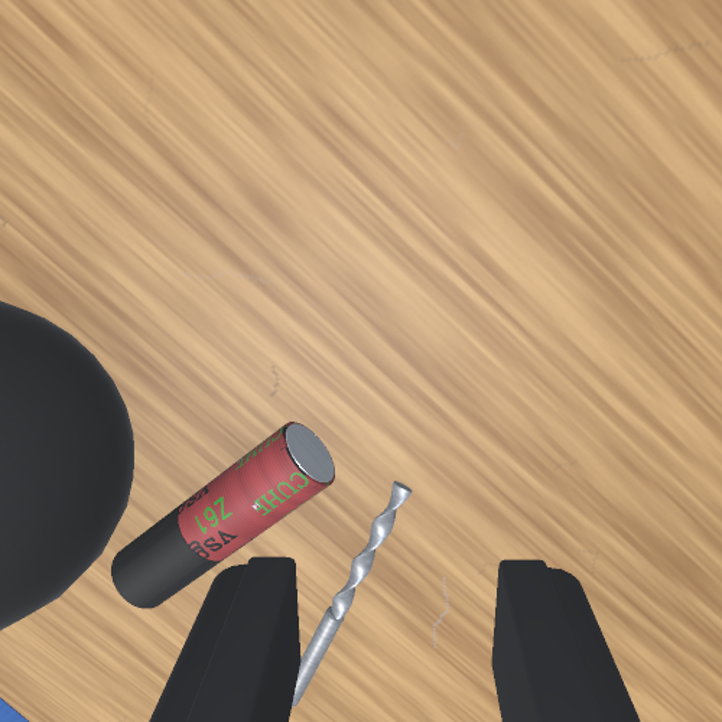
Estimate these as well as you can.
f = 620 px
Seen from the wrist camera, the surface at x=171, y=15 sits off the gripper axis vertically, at 3 inches up.
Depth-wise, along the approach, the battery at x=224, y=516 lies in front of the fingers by 1 inch.
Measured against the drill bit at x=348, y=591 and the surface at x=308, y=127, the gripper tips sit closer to the drill bit at x=348, y=591.
